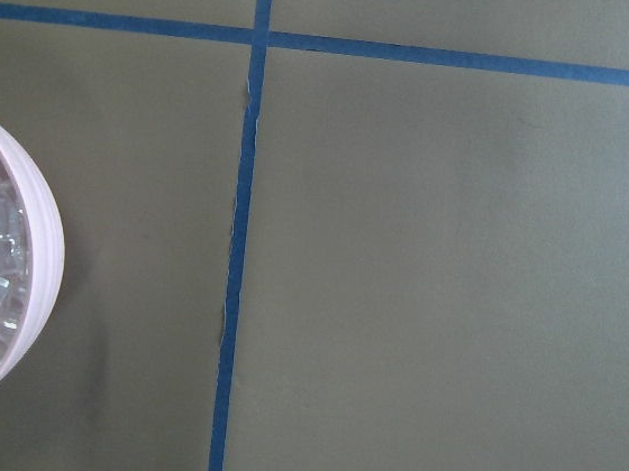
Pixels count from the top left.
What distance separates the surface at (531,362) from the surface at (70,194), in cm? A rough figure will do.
33 cm
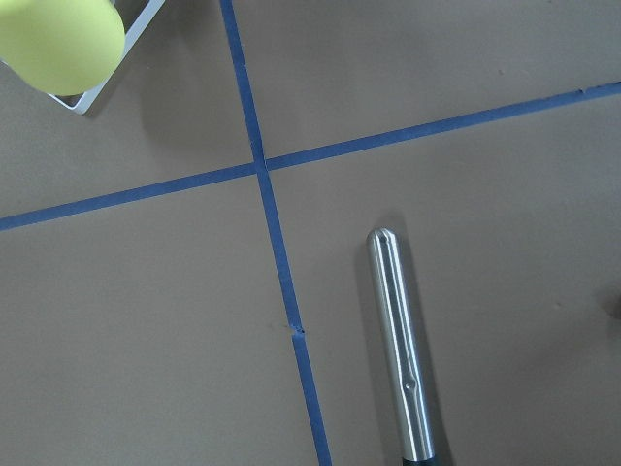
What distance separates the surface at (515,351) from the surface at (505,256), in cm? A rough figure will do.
8 cm
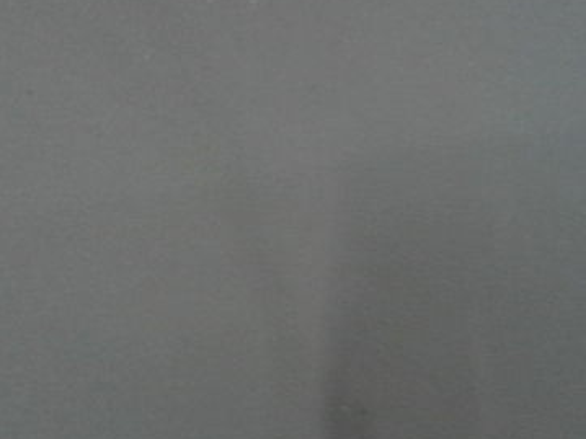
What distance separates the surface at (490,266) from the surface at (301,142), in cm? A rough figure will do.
5 cm
